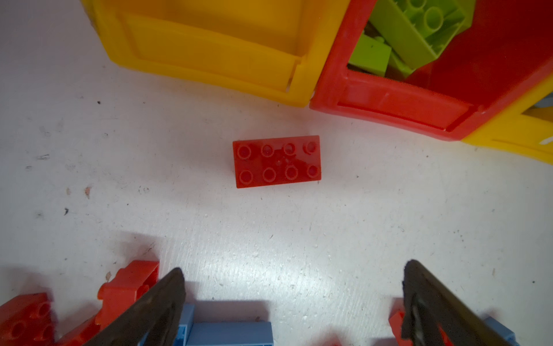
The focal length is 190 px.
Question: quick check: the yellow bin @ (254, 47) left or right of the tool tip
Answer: left

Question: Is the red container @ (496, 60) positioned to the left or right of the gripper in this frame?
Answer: right

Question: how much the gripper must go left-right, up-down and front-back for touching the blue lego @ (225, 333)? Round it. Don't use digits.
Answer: left: four centimetres, down: nine centimetres and forward: two centimetres

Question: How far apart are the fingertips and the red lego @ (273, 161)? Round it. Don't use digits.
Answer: seven centimetres

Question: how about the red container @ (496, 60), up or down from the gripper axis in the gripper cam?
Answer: up

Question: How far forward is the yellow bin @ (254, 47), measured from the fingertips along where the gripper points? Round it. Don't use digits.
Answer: six centimetres

